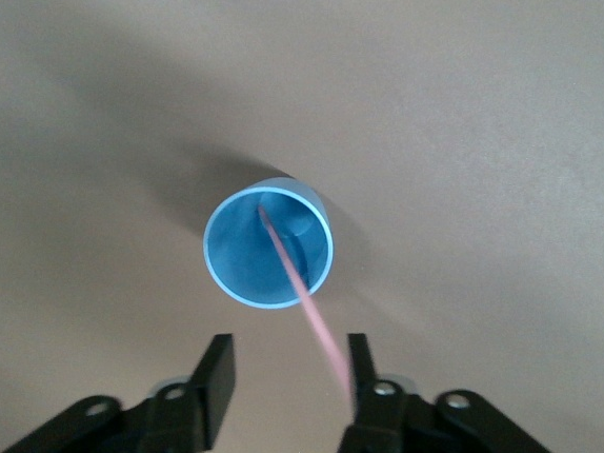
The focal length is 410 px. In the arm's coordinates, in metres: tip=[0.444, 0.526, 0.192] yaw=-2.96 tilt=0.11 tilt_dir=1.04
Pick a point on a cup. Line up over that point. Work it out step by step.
Cup: at (244, 264)
Going straight down, the gripper lands at: (317, 234)
Gap right in the picture ≈ -0.050 m
Gap up in the picture ≈ -0.009 m
Picture right, in the arm's axes = (cos(yaw), sin(yaw)) = (cos(-2.96), sin(-2.96)) = (-0.984, -0.181)
Picture up, in the arm's axes = (-sin(yaw), cos(yaw)) = (0.181, -0.984)
Move = gap right × picture right + gap up × picture up = -0.050 × (-0.984, -0.181) + (-0.009) × (0.181, -0.984) = (0.048, 0.018) m
Goal = tip + move = (0.444, 0.526) + (0.048, 0.018) = (0.492, 0.544) m
Distance to move = √(0.048² + 0.018²) = 0.051 m
Lined up already (within 0.02 m)? 0.051 ≥ 0.02, so no
